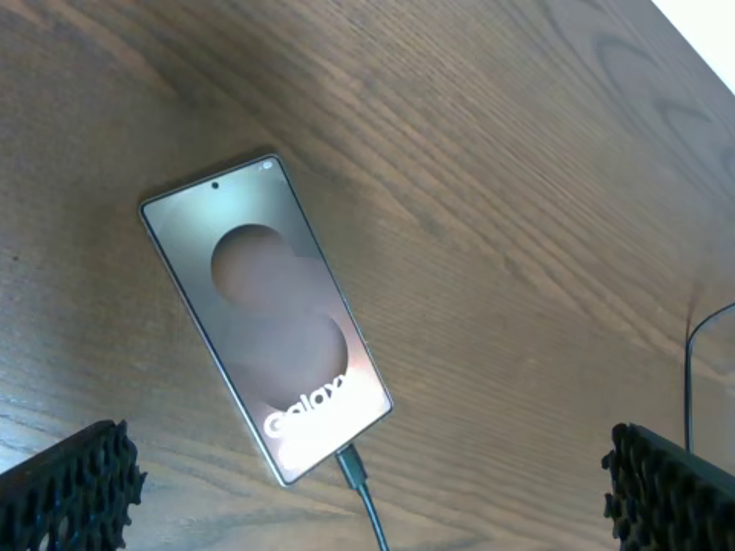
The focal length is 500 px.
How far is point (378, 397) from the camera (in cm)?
29.4
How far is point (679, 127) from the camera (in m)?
0.52
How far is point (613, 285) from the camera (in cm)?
43.8
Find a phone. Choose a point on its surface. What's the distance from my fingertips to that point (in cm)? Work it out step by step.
Where the fingertips would meet: at (376, 452), depth ≈ 9.5 cm
Phone: at (228, 228), depth ≈ 25.4 cm
Forward = object depth − fingertip depth = 25.4 − 9.5 = 15.9 cm
Right of the fingertips ≈ -7.7 cm
Down from the fingertips ≈ -5.8 cm
Straight-line distance = √(forward² + right² + down²) = √(15.9² + (-7.7)² + (-5.8)²) = 18.6 cm
